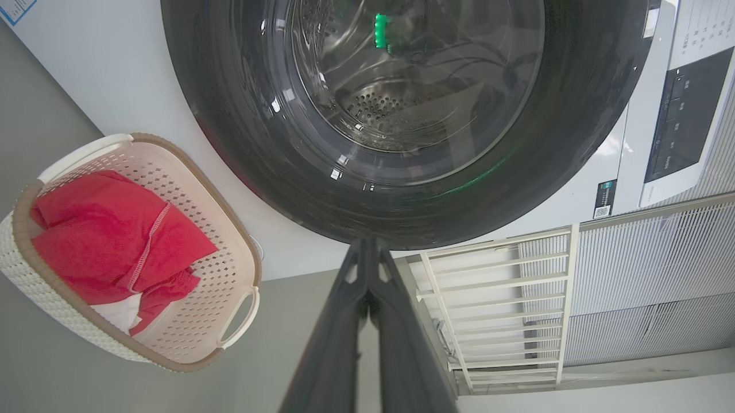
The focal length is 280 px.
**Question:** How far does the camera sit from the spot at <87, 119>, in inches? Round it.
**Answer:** 16 in

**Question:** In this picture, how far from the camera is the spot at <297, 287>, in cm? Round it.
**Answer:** 83 cm

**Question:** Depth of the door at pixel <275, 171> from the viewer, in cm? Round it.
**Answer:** 38 cm

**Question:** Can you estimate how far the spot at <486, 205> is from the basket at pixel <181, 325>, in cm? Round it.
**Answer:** 49 cm

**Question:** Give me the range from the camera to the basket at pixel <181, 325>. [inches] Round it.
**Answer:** 17 in

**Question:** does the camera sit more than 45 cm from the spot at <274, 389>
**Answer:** yes

